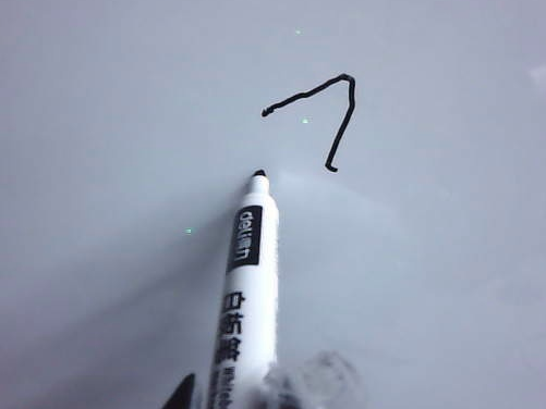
**Question:** Find the distance between the spot at (323, 290) and the camera. Roughly is fine.
**Answer:** 18 centimetres

**Question:** Give the depth of the marker pen at (246, 292) relative to the camera. Roughly is fine.
**Answer:** 12 centimetres

**Question:** How far is the spot at (217, 3) from where the picture was taken? Roughly is fine.
**Answer:** 17 centimetres

**Question:** how far is the marker pen at (246, 292) from the spot at (444, 395) in real life
Roughly is fine.
**Answer:** 9 centimetres

**Question:** Which one is more distant from the lens: the spot at (288, 41) or the spot at (267, 262)?
**Answer:** the spot at (288, 41)

**Question:** please estimate depth for the spot at (489, 49)
Roughly is fine.
**Answer:** 15 centimetres

**Question:** The spot at (444, 395) and the spot at (517, 116): which is further from the camera?
**Answer:** the spot at (444, 395)

